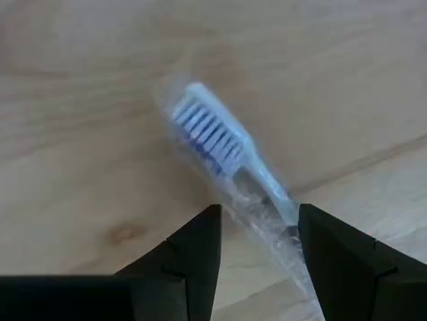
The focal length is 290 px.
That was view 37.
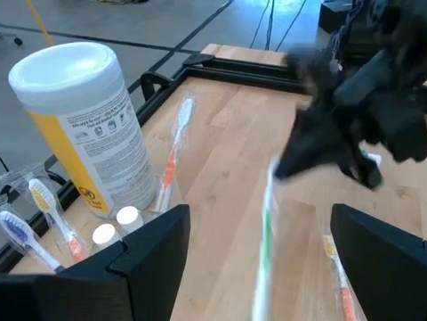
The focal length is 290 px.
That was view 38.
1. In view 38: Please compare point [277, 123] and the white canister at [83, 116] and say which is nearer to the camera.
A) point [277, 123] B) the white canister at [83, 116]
B
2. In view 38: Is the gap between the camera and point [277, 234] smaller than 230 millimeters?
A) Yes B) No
B
